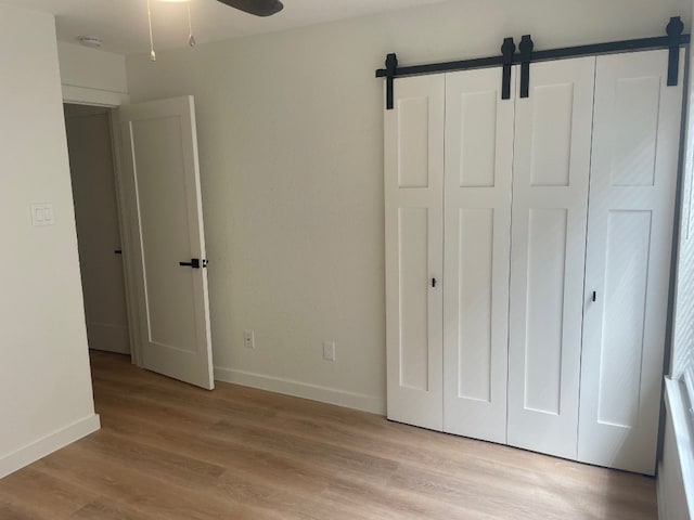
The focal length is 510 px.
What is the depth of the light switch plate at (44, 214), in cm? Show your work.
Edge pixels: (31, 214), (54, 214)
Actual size ≈ 12.4 cm
Apparent size = 54 − 31 = 23 px
Depth = focal length × actual size ÷ apparent size = 510 × 12.4 ÷ 23 = 275.0 cm
